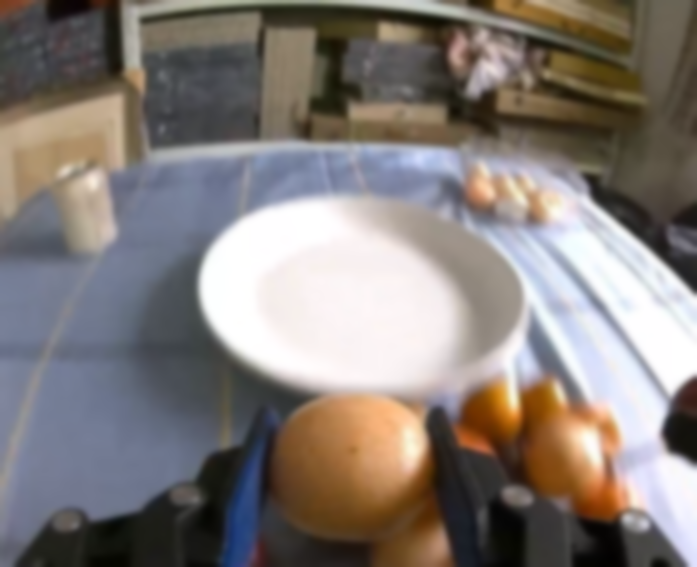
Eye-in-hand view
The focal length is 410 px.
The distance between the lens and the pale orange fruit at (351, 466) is 9cm.
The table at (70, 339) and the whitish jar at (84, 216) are 14cm apart.
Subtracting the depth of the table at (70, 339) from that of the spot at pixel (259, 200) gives 20cm.
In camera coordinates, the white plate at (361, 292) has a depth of 34cm.
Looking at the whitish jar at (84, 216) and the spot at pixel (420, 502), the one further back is the whitish jar at (84, 216).
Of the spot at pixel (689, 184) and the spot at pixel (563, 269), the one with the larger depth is the spot at pixel (689, 184).
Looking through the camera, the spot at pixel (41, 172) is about 104cm away.
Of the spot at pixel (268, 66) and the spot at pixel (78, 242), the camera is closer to the spot at pixel (78, 242).
